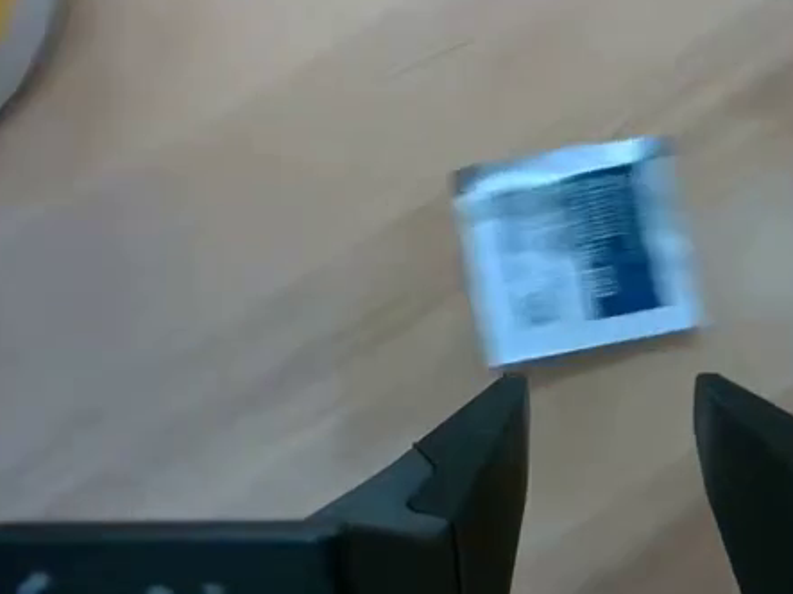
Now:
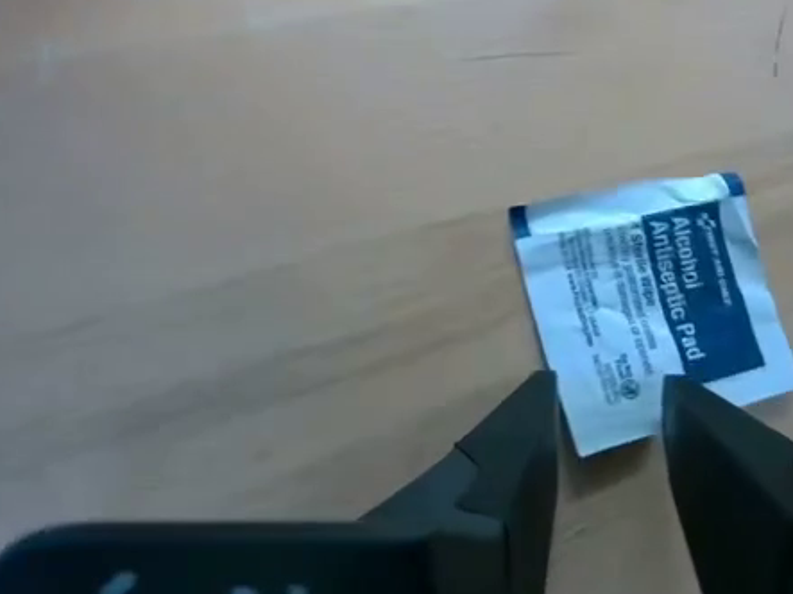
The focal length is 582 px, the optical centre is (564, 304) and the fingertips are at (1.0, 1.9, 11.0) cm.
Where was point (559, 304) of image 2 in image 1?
[487, 250]
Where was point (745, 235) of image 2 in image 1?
[656, 192]
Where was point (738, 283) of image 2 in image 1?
[650, 234]
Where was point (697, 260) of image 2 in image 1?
[615, 213]
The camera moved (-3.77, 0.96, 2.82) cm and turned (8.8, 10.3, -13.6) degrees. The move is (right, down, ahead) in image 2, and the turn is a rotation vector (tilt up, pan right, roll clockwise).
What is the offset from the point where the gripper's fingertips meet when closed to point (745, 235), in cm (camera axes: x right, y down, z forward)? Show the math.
Same point in image 1: (656, 192)
Lens distortion: small
Without the rotation = (656, 192) rotated by (-8.8, -10.3, 13.6) degrees = (563, 295)
Shift in x = 563 − 745 = -182 px
Pixels from centre = 563 − 564 = -1 px
Depth = (focal length × move right − pixels from centre × move ahead) ÷ shift = (582 × (-3.77) − (-1) × 2.82) ÷ (-182) = (-2194.14 − (-2.82)) ÷ (-182) = -2191.32 ÷ (-182) = 12.0 cm
Right of the camera = (x − centre x) × depth ÷ focal length = (745 − 564) × 12.0 ÷ 582 = 3.7 cm
Down from the camera = (y − centre y) × depth ÷ focal length = (235 − 304) × 12.0 ÷ 582 = -1.4 cm
From the fingertips = (right, down, depth) − fingertips = (3.7, -1.4, 12.0) − (1.0, 1.9, 11.0) = (2.7, -3.3, 1.0) cm
If I closed now, would that point be between the fingertips? no
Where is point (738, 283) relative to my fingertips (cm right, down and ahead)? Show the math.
Same point in image 1: (650, 234)
Lens distortion: small
Without the rotation = (650, 234) rotated by (-8.8, -10.3, 13.6) degrees = (549, 333)
Shift in x = 549 − 738 = -189 px
Pixels from centre = 549 − 564 = -15 px
Depth = (focal length × move right − pixels from centre × move ahead) ÷ shift = (582 × (-3.77) − (-15) × 2.82) ÷ (-189) = (-2194.14 − (-42.3)) ÷ (-189) = -2151.84 ÷ (-189) = 11.4 cm
Right of the camera = (x − centre x) × depth ÷ focal length = (738 − 564) × 11.4 ÷ 582 = 3.4 cm
Down from the camera = (y − centre y) × depth ÷ focal length = (283 − 304) × 11.4 ÷ 582 = -0.4 cm
From the fingertips = (right, down, depth) − fingertips = (3.4, -0.4, 11.4) − (1.0, 1.9, 11.0) = (2.4, -2.3, 0.4) cm
If I closed now, would that point be between the fingertips? no
